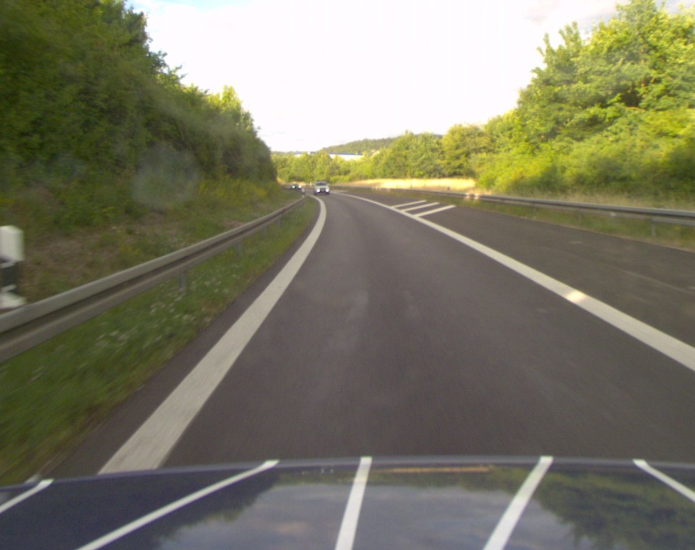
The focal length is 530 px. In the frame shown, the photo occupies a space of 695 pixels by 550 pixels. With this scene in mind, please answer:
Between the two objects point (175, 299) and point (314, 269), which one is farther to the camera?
point (314, 269)

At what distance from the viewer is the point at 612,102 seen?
2693 cm

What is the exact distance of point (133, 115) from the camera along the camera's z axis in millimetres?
14939

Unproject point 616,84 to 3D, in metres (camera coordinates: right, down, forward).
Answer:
(13.93, -9.84, 25.84)

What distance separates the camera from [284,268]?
1116 centimetres

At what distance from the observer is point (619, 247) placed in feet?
38.2

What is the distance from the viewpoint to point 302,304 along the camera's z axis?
25.5 feet

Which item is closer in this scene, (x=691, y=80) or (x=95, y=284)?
(x=95, y=284)

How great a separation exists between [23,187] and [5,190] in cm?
88

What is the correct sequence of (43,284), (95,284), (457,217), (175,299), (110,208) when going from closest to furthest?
1. (175,299)
2. (43,284)
3. (95,284)
4. (110,208)
5. (457,217)

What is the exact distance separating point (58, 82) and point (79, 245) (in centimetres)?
490

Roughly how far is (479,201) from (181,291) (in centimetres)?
2141

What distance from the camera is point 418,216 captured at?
23.6 meters

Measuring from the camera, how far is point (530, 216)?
19959 mm

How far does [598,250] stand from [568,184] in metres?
13.4

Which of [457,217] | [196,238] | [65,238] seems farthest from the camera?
[457,217]

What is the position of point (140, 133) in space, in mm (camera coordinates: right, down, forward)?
(-6915, -4802, 17657)

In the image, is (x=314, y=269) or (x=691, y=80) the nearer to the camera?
(x=314, y=269)

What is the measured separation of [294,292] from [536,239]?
305 inches

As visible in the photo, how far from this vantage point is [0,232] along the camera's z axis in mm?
8641

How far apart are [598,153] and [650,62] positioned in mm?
6049

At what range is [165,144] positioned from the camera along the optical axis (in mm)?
21086

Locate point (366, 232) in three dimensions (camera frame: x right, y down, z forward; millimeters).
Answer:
(680, -1485, 17768)
